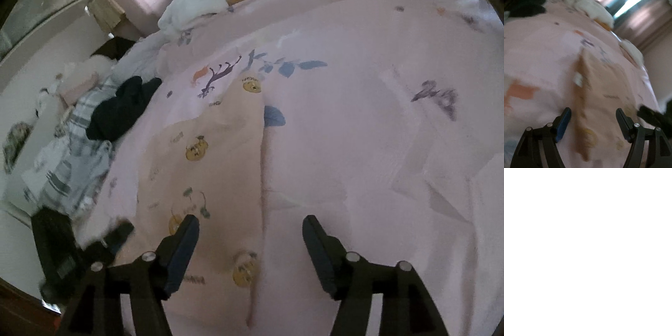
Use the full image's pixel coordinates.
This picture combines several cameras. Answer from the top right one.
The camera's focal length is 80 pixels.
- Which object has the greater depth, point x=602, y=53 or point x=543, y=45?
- Point x=602, y=53.
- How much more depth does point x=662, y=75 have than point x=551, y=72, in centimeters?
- ~74.9 cm.
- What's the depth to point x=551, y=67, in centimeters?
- ~14.0 cm.
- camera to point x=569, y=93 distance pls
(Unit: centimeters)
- ~13.3 cm.
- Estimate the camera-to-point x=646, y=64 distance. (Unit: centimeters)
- ~123.8 cm.
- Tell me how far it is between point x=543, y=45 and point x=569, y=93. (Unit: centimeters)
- ~14.4 cm.
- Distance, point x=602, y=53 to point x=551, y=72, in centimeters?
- ~27.2 cm.
